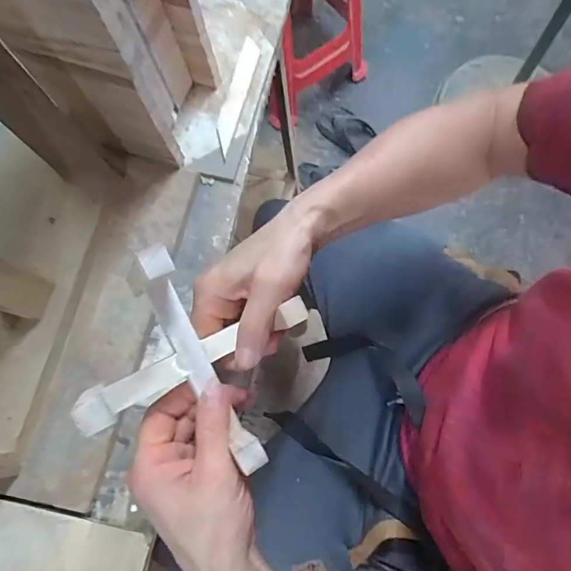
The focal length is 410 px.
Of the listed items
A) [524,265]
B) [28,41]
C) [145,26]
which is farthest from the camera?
[524,265]

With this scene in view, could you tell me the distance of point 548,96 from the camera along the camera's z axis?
1.000 ft

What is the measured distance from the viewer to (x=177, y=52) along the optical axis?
1.920ft

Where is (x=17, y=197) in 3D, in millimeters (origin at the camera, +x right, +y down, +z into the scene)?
(-350, -115, 572)

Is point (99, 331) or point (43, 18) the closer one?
point (43, 18)

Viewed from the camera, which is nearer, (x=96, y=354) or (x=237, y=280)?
(x=237, y=280)

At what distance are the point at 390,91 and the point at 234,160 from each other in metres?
0.983

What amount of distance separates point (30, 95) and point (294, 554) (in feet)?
1.839

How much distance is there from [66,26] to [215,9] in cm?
33.7

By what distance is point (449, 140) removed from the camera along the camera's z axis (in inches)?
14.33

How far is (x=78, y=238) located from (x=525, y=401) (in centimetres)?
53.3

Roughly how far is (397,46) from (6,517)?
1498 mm

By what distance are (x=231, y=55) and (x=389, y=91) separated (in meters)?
0.872

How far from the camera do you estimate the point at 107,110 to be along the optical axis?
0.526 m

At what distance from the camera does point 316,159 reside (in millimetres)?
1298

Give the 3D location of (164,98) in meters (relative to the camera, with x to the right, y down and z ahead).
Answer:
(-0.164, -0.255, 0.590)

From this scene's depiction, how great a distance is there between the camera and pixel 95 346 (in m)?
0.521

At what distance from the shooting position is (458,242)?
1.234m

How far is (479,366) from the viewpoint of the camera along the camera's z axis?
13.33 inches

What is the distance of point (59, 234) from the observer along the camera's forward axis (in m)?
0.553

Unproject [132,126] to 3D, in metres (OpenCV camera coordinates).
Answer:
(-0.191, -0.199, 0.543)

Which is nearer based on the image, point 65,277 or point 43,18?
point 43,18

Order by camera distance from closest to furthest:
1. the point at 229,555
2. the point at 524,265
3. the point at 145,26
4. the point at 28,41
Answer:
1. the point at 229,555
2. the point at 28,41
3. the point at 145,26
4. the point at 524,265
